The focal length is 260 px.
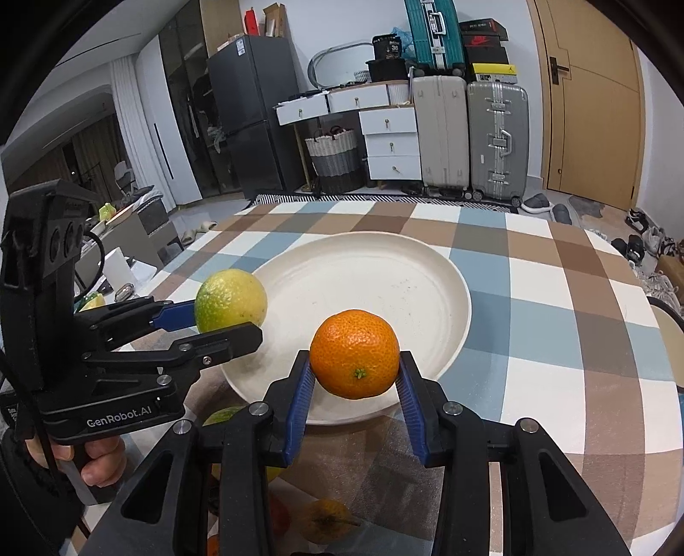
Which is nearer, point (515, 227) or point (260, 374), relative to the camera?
point (260, 374)

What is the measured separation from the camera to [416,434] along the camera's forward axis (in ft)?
0.25

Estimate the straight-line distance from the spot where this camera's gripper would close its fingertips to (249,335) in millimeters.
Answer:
66

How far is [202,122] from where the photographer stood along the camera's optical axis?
177.1 cm

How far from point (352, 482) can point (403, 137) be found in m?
1.63

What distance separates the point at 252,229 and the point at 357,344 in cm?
37.2

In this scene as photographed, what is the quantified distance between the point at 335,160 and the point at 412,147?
0.52 metres

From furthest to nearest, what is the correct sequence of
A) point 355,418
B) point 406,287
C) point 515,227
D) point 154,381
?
point 515,227 > point 406,287 > point 355,418 > point 154,381

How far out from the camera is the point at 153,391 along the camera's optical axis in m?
0.08

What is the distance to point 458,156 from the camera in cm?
127.6

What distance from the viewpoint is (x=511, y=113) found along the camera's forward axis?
933 millimetres

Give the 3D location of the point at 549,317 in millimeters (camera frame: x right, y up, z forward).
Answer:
(163, -17, 175)

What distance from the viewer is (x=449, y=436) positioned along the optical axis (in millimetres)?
68

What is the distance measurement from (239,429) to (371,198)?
168.1 cm

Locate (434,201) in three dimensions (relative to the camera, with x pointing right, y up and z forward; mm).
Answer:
(469, 557, 1428)

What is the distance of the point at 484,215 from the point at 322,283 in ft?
0.79

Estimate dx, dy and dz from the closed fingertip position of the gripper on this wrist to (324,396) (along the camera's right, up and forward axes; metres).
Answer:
(-0.021, -0.029, 0.032)

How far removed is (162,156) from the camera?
2201 mm

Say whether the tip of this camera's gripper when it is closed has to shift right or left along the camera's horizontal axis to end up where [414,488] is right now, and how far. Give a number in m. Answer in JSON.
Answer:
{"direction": "right", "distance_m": 0.031}

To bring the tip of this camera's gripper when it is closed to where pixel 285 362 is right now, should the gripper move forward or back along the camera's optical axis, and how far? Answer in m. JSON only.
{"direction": "forward", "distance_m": 0.058}

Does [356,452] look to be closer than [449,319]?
Yes

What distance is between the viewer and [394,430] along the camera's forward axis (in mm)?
140

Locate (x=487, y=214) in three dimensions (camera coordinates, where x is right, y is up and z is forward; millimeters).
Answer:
(182, 112, 316)

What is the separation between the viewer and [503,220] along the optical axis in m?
0.30

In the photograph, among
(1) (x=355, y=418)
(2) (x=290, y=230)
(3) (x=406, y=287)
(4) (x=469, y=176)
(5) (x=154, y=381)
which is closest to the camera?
(5) (x=154, y=381)

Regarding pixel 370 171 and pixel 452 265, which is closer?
pixel 452 265

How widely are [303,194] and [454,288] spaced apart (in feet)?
6.18
